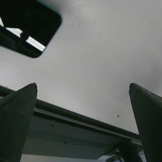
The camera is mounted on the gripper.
Q1. Do you know how far the fingertips are from the phone at column 6, row 22?
A1. Approx. 4.5 in

